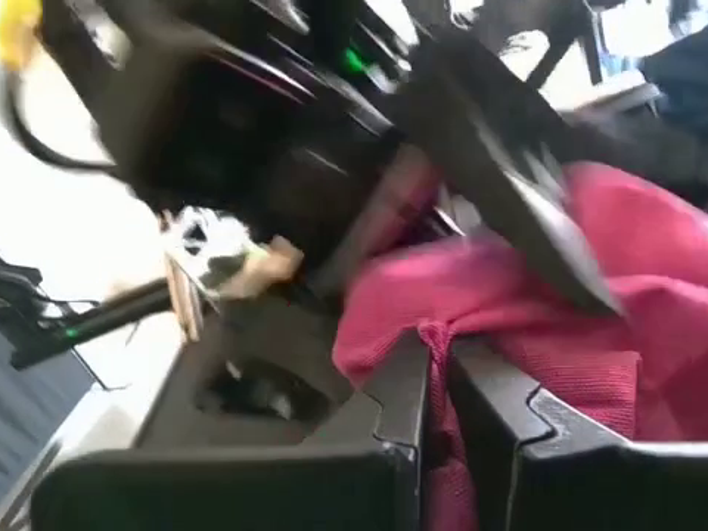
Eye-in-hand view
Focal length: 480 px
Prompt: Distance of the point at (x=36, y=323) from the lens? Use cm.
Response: 62.8

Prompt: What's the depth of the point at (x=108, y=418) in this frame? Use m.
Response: 2.351

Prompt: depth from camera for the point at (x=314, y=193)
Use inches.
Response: 6.2

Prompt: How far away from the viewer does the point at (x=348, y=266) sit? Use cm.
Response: 16.3

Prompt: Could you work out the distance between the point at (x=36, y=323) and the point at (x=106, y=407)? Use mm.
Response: 2093

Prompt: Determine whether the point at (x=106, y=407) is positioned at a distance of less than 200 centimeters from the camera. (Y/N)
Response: N

